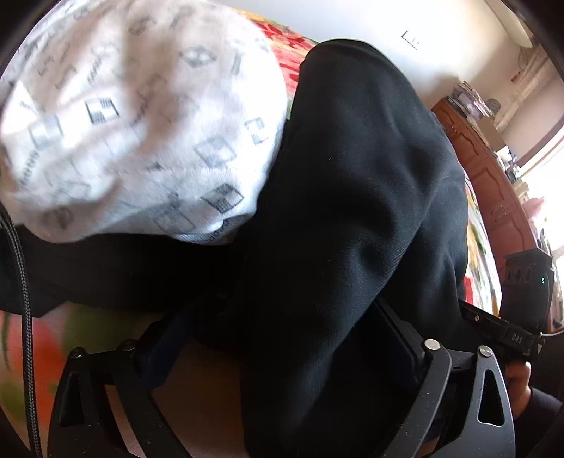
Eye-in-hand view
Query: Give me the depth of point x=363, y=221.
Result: That's 7.4 cm.
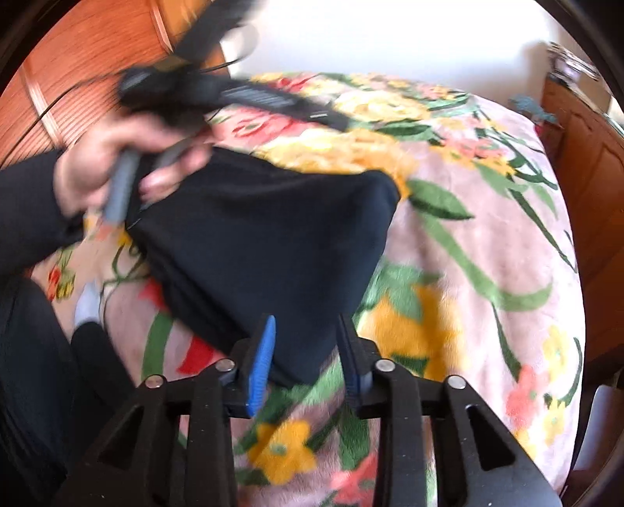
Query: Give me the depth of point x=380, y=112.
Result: That's 53.2 cm.
